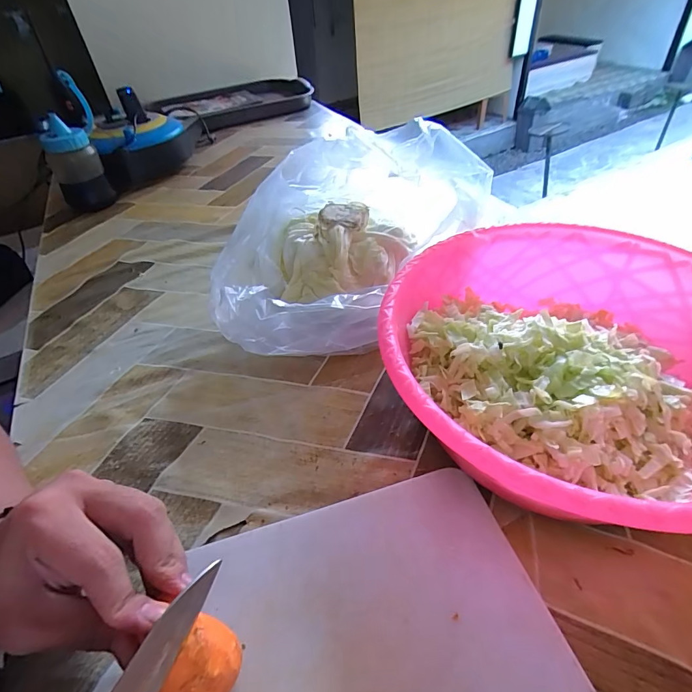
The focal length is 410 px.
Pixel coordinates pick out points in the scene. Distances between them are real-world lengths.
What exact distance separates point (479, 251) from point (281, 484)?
240mm

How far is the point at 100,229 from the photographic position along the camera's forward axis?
1.876 feet

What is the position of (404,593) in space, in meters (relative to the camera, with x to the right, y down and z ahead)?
(0.032, 0.135, 0.221)

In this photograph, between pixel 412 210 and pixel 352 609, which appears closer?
pixel 352 609

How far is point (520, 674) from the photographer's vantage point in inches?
7.63

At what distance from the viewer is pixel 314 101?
0.973 m

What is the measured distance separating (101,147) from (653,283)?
73.0 centimetres

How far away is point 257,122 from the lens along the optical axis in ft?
2.933

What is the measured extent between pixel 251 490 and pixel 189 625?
0.101 m

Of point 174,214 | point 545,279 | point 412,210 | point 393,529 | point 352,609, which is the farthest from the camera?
point 174,214

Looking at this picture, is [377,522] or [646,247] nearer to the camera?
[377,522]

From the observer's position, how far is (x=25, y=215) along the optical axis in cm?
89.8

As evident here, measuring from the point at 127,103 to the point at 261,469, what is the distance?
67.2cm

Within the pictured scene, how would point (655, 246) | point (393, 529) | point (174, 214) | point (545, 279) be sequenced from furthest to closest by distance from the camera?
point (174, 214) > point (545, 279) > point (655, 246) > point (393, 529)

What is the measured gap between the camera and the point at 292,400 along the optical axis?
1.087 ft

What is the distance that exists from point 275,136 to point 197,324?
0.587m

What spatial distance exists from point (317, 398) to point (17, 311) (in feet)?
2.435

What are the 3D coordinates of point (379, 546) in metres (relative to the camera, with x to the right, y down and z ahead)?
(0.020, 0.118, 0.239)

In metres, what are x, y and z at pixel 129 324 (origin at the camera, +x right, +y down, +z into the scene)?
(-0.218, -0.021, 0.410)

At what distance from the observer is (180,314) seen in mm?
417

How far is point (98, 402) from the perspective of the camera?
342 mm

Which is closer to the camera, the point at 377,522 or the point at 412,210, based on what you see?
the point at 377,522

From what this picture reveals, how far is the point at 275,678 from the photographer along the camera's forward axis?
0.649ft
